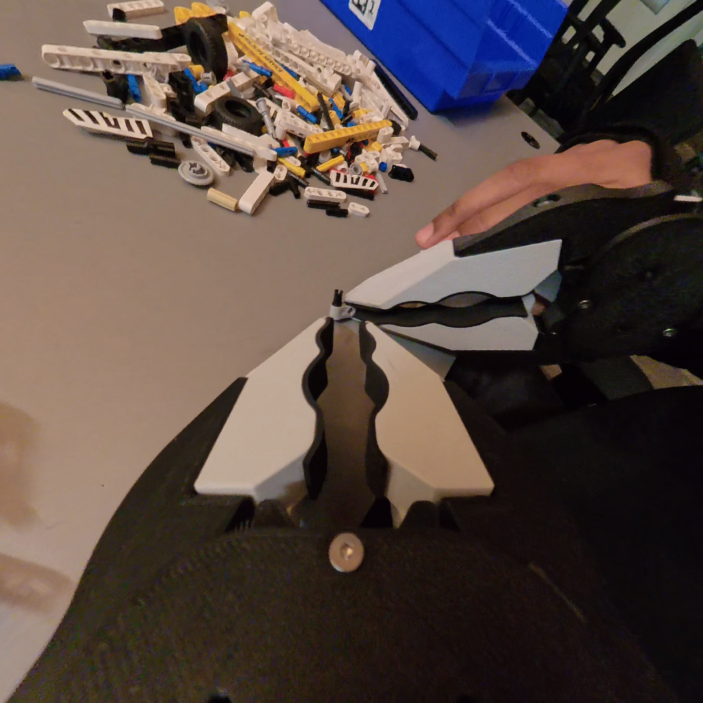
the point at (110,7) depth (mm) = 207
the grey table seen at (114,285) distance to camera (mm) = 137
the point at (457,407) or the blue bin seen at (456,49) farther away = blue bin seen at (456,49)
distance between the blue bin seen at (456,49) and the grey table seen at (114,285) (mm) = 369
